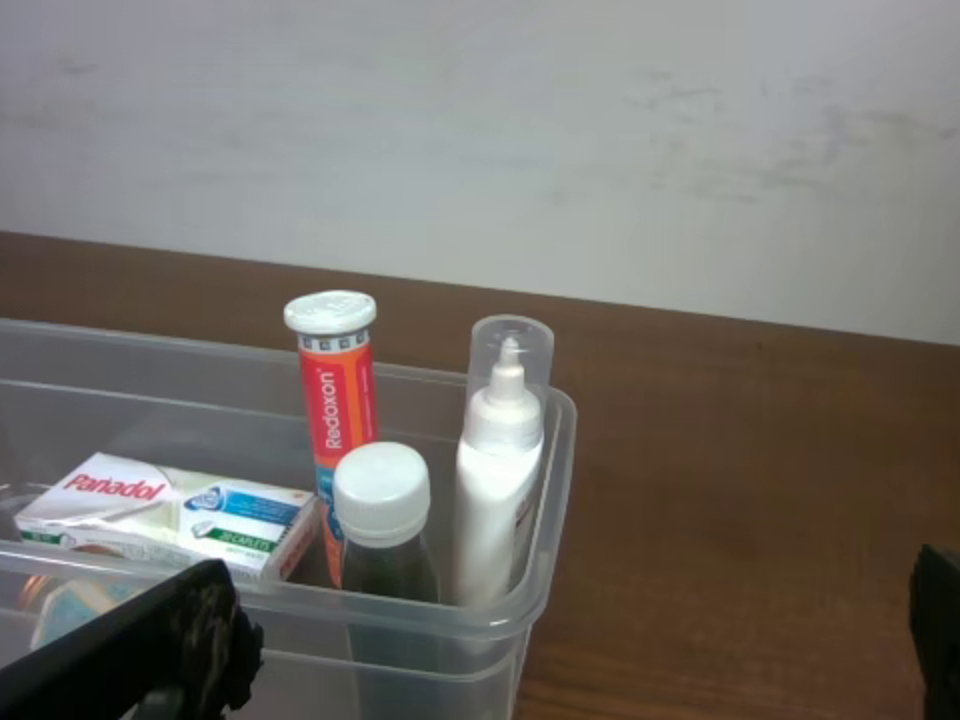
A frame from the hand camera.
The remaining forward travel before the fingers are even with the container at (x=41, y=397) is twenty-one centimetres.
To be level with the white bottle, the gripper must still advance thirteen centimetres.
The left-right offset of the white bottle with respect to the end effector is two centimetres left.
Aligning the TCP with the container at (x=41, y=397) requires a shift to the left.
